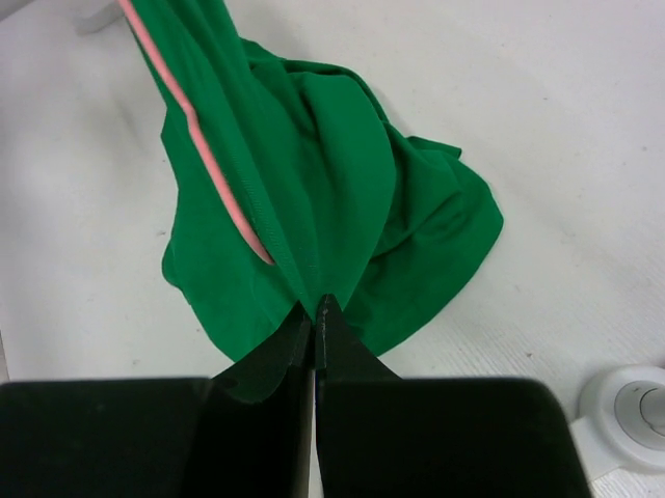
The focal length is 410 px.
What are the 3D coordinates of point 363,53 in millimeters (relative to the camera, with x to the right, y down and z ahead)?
(29, -200, 411)

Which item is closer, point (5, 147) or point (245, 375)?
point (245, 375)

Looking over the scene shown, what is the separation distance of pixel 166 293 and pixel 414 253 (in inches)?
8.43

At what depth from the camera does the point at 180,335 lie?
33.9 centimetres

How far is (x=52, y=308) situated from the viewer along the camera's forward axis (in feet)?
1.244

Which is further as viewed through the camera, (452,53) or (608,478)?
(452,53)

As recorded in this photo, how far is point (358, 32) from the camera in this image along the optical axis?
0.423 meters

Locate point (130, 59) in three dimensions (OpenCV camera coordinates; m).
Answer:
(-0.248, -0.234, 0.493)

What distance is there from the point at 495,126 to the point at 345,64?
0.530 ft

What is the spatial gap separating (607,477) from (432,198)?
20.7 centimetres

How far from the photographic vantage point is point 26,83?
0.525 metres

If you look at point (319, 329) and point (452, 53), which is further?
point (452, 53)

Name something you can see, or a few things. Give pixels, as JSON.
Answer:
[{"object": "hanger", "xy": [208, 156]}]

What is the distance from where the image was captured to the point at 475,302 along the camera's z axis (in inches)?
11.70

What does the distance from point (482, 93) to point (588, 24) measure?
11.6 centimetres

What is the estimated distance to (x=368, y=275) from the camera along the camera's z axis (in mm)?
307

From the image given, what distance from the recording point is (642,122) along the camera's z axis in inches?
12.55

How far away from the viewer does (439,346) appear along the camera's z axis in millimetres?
291
